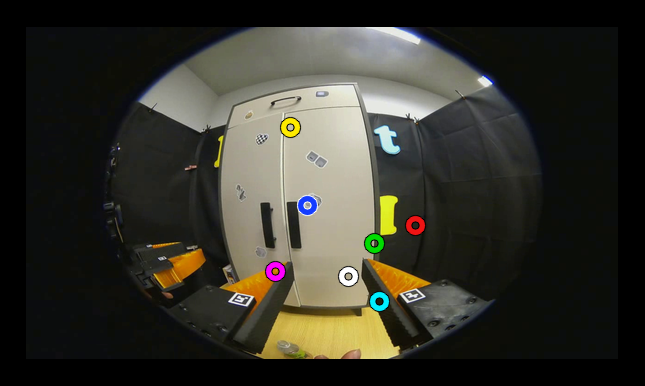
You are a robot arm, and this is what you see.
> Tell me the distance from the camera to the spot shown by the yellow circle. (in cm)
41 cm
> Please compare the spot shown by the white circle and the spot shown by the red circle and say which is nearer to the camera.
The spot shown by the white circle
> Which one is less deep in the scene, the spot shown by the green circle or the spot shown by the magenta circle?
The spot shown by the magenta circle
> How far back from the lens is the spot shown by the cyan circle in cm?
8 cm
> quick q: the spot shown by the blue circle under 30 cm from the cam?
No
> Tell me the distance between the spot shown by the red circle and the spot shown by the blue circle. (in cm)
97 cm
